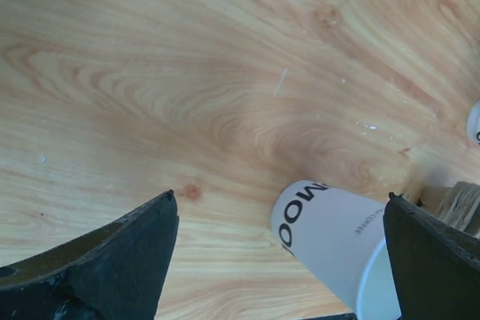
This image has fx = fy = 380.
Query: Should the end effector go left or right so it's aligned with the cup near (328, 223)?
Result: Right.
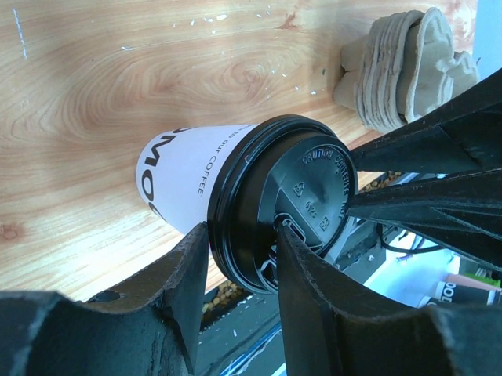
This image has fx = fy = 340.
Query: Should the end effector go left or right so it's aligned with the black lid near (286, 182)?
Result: Right.
